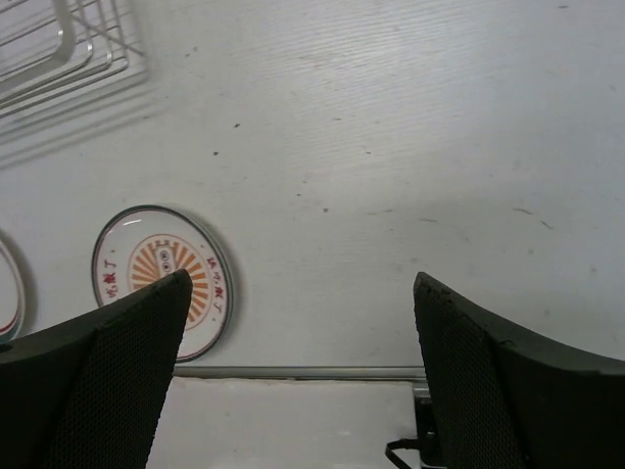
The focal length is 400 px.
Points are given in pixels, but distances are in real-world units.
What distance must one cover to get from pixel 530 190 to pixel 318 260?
0.661ft

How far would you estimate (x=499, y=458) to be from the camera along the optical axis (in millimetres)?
80

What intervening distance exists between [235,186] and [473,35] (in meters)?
0.26

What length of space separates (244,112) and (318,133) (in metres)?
0.08

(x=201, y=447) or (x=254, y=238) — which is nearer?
(x=254, y=238)

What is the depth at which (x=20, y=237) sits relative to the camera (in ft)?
1.70

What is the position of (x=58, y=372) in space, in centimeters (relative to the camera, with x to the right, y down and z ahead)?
(-4.7, 2.6, 7.4)

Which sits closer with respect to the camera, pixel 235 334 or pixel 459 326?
pixel 459 326

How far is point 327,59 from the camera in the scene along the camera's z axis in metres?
0.36

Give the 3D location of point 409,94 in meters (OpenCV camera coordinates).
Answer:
(0.085, -0.123, 0.350)

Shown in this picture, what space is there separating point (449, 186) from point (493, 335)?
285mm

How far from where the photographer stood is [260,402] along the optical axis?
17.65 inches

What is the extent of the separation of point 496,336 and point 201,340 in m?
0.41

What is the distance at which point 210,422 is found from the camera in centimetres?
47.5

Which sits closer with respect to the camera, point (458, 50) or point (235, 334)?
point (458, 50)

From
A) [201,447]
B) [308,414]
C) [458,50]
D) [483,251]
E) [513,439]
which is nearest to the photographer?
[513,439]

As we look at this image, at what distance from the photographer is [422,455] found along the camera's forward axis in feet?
1.31

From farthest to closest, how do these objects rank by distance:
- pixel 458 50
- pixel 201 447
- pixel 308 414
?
1. pixel 201 447
2. pixel 308 414
3. pixel 458 50

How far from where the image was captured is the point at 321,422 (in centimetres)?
43.1

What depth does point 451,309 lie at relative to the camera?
10.8 centimetres

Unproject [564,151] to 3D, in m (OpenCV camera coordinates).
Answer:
(0.207, -0.068, 0.323)

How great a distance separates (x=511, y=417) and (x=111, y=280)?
0.49 m

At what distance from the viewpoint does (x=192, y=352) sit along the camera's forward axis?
463mm
